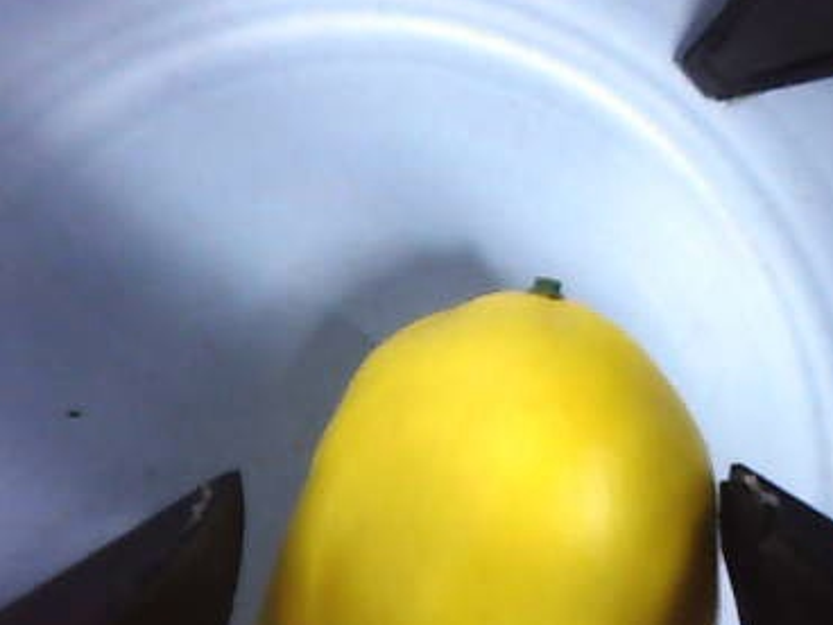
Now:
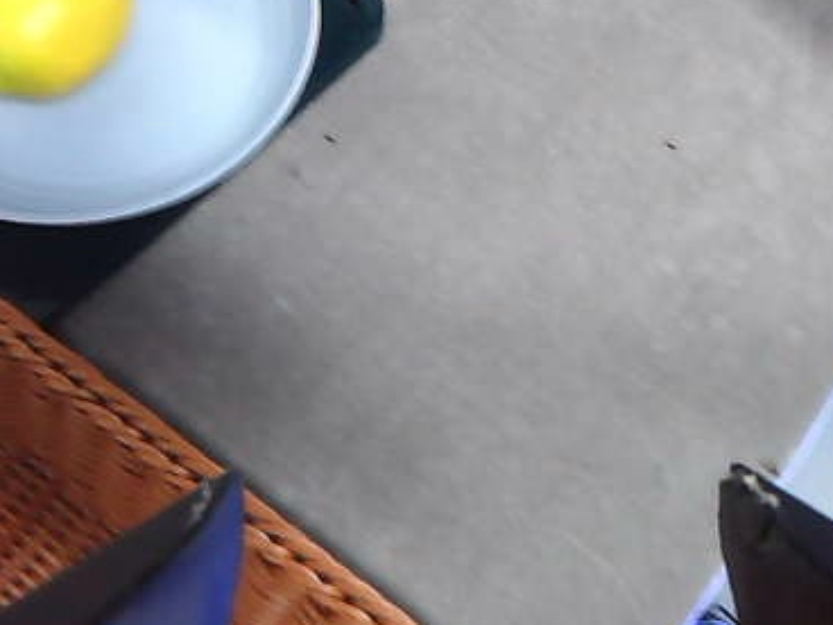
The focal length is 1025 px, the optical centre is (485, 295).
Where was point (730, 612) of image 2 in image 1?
on the gripper
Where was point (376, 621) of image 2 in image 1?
out of view
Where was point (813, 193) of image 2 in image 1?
out of view
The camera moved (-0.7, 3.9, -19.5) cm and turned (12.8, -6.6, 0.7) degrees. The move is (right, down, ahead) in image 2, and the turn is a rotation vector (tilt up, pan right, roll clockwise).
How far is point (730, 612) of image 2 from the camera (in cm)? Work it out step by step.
Same point in image 1: it moves with the camera, so can't triangulate
Depth by eye ≈ 9.2 cm
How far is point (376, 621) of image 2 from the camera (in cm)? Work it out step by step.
Same point in image 1: out of view, so can't triangulate
Depth by eye ≈ 34.2 cm
